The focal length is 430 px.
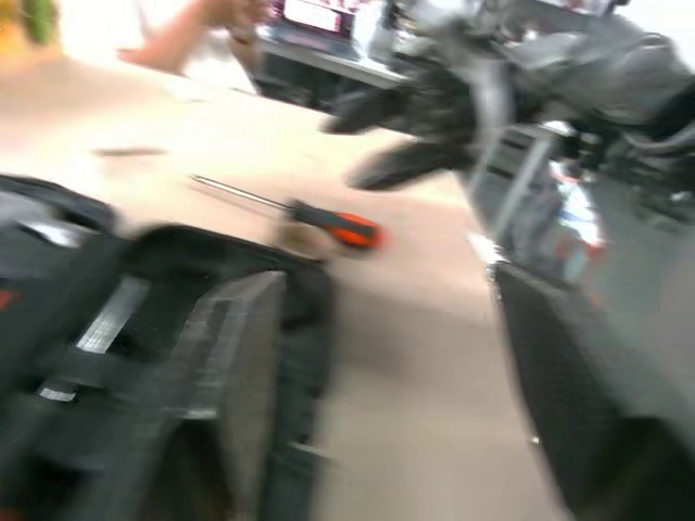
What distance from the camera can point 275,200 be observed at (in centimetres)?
40.8

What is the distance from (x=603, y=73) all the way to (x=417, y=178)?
138 mm

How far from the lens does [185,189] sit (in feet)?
1.25

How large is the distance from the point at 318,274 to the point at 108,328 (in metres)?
0.13

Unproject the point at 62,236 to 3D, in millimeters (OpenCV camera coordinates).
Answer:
(-173, -15, 255)

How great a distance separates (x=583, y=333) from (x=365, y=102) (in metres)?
0.27

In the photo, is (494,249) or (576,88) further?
(494,249)

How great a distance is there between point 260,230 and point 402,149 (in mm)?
145

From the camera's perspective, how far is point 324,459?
0.21 m

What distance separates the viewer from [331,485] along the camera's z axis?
20.0 centimetres

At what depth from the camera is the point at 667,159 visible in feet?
0.93

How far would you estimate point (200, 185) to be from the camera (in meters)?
0.39

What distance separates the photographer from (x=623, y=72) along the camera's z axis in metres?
0.27

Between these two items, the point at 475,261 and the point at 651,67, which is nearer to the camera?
the point at 651,67

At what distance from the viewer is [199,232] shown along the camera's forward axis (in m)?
0.29

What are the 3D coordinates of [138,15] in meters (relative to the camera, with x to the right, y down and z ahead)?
(-0.419, -0.489, 0.840)

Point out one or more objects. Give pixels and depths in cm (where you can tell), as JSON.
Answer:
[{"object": "tan table", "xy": [414, 359]}, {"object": "orange-and-black handle", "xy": [294, 213], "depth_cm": 37.8}, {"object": "open black tool case", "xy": [163, 368]}]

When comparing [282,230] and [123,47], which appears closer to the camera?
[282,230]
